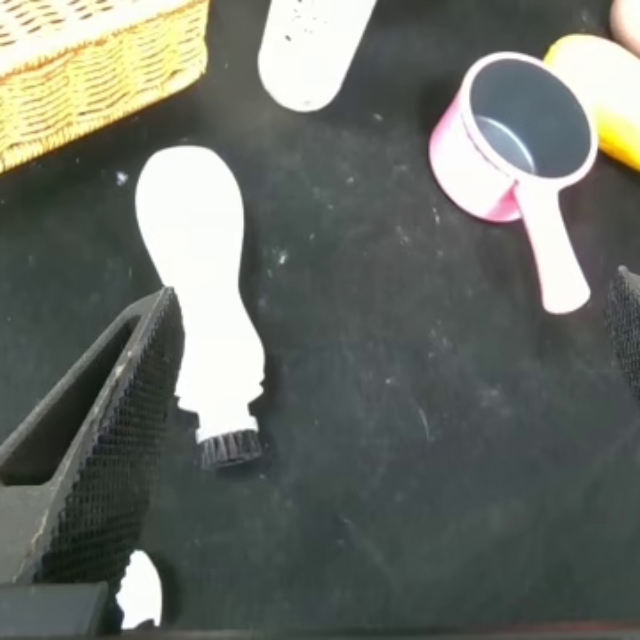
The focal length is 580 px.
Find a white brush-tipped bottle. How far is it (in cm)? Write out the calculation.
Position in the image: (187, 198)
Edges: (177, 148), (240, 461)
Apparent size = √((240 − 177)² + (461 − 148)²) = 319 px
Physical size ≈ 14.6 cm
Depth = focal length × physical size ÷ apparent size = 580 × 14.6 ÷ 319 = 26.5 cm
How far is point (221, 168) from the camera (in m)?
0.274
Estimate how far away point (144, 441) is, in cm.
9.9
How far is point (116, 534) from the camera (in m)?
0.087
